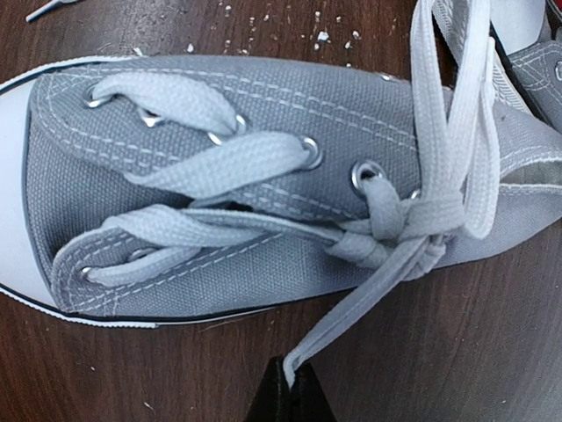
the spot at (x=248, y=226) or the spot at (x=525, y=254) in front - The spot at (x=248, y=226)
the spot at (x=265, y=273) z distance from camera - 82 mm
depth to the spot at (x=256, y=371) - 122 mm
